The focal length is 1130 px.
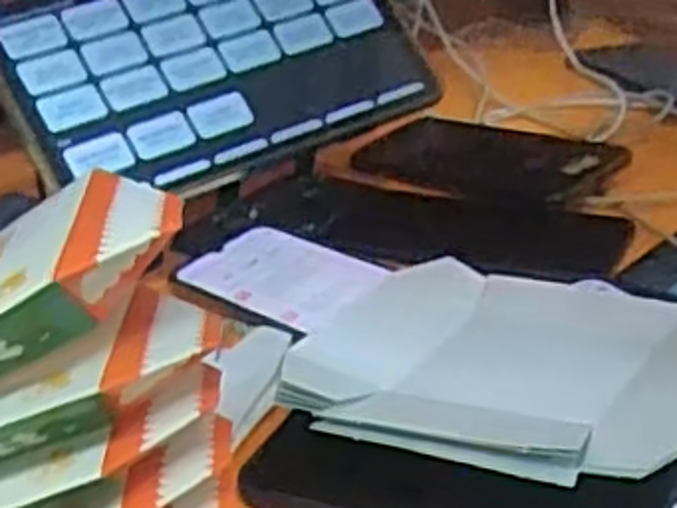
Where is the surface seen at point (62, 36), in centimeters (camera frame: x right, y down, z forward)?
(-15.2, -11.9, 61.9)

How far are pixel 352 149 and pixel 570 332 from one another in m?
0.27

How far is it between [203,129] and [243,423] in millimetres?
195

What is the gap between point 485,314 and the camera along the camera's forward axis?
0.54 meters

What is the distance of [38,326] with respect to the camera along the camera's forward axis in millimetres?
288

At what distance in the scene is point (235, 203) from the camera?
2.284 ft

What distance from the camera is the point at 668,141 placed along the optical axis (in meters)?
0.73

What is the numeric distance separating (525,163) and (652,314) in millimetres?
190

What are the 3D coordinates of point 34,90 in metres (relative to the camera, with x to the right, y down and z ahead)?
(-0.162, -0.087, 0.598)

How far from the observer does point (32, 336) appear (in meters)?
0.29

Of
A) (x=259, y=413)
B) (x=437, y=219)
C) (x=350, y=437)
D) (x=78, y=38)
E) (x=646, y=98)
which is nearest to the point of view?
(x=350, y=437)

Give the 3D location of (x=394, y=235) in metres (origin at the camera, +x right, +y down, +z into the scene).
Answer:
(0.033, -0.011, 0.684)

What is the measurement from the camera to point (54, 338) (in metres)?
0.29

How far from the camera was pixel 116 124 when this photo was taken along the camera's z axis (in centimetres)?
61.1

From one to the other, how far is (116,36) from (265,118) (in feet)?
0.31

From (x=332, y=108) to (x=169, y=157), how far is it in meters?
0.11

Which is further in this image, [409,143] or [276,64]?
[409,143]

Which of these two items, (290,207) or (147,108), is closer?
(147,108)

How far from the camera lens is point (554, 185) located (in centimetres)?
68.7

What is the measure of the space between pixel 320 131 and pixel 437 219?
90mm

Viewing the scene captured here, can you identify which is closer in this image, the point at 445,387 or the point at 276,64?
the point at 445,387

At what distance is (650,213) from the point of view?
25.44 inches

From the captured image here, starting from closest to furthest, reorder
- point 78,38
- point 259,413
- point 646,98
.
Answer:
point 259,413 → point 78,38 → point 646,98
